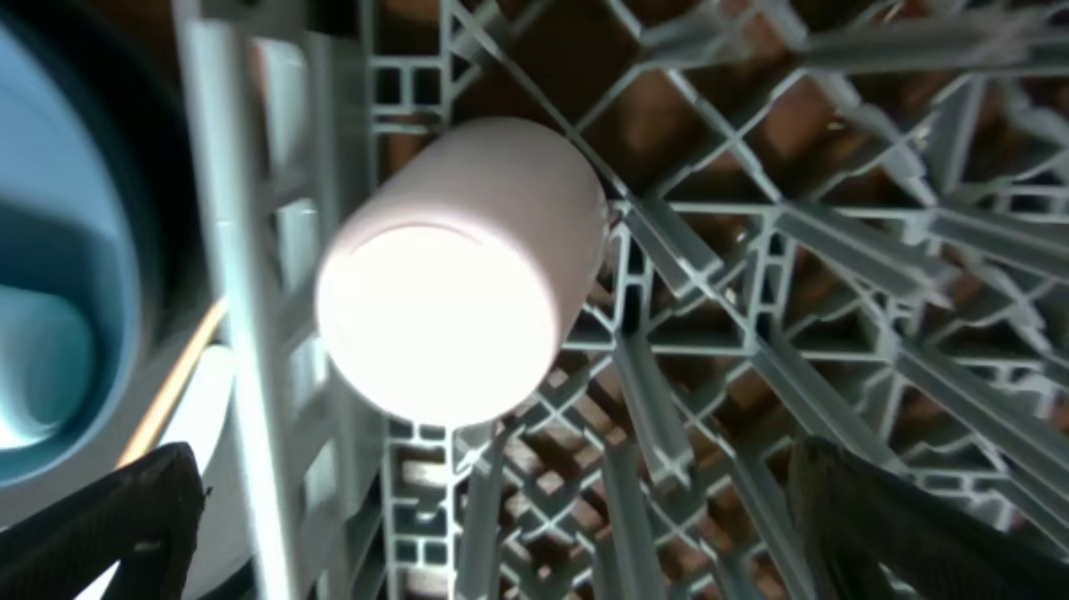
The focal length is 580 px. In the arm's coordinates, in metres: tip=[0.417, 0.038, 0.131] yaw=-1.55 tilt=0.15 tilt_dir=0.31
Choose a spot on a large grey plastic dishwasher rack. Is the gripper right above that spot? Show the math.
Large grey plastic dishwasher rack: pixel (910, 357)
Where the gripper would land: (503, 386)
Error right in the image ≈ 0.145 m
Error up in the image ≈ -0.026 m (as if seen from straight overhead; perspective puts the point's pixel above the landing spot)
Image right, in the arm's axes = (cos(yaw), sin(yaw)) = (cos(-1.55), sin(-1.55)) = (0.021, -1.000)
Image up, in the arm's axes = (-sin(yaw), cos(yaw)) = (1.000, 0.021)
Move = error right × image right + error up × image up = 0.145 × (0.021, -1.000) + (-0.026) × (1.000, 0.021) = (-0.023, -0.146) m
Target = tip + move = (0.417, 0.038) + (-0.023, -0.146) = (0.394, -0.108) m
Distance to move = √((-0.023)² + (-0.146)²) = 0.148 m
Lined up (within 0.02 m)? 0.148 ≥ 0.02, so no
